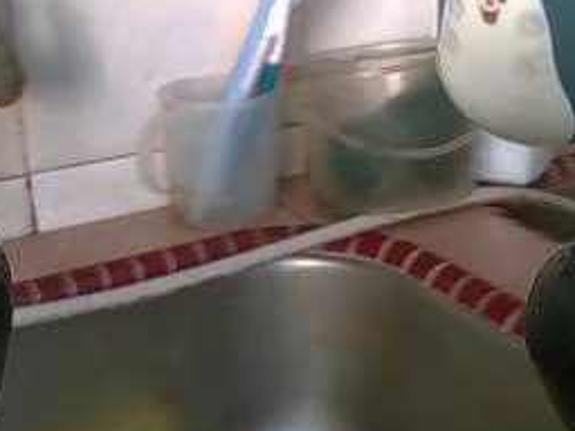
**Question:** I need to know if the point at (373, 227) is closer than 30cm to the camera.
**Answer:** nope

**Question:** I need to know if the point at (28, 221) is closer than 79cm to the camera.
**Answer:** yep

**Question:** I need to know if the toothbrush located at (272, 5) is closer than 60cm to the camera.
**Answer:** yep

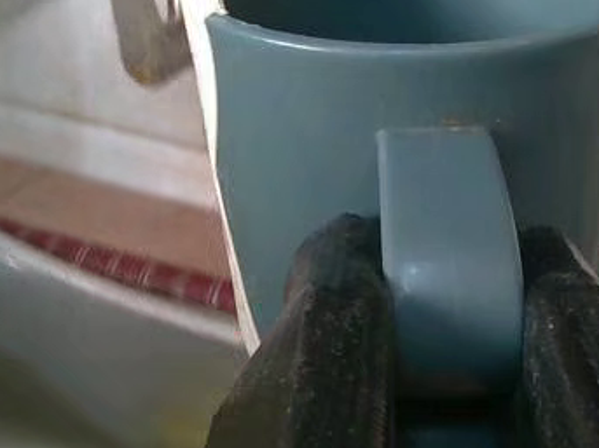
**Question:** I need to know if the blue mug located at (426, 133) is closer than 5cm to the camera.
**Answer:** nope

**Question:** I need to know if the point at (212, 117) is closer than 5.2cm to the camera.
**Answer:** nope

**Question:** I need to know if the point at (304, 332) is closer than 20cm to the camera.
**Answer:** yep

